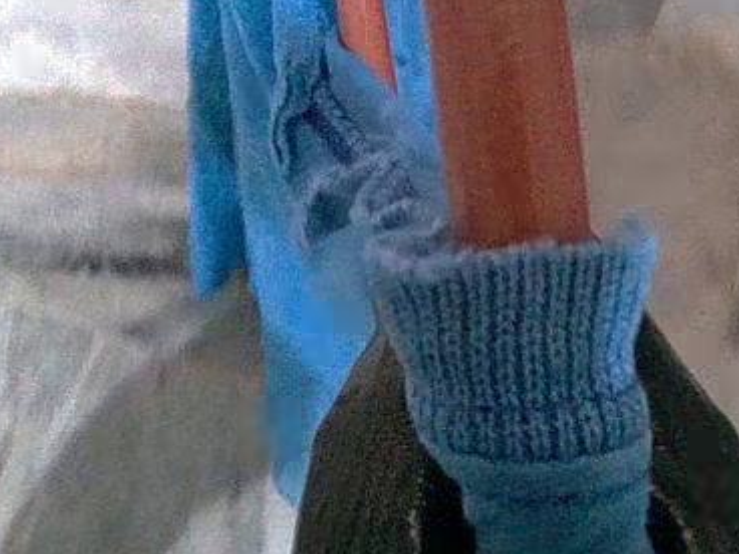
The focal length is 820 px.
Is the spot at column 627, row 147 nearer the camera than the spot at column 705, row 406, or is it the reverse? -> the spot at column 705, row 406
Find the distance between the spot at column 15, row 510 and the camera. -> 65.3 cm
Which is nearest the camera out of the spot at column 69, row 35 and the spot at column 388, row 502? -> the spot at column 388, row 502
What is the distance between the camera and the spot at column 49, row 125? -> 72.2 cm
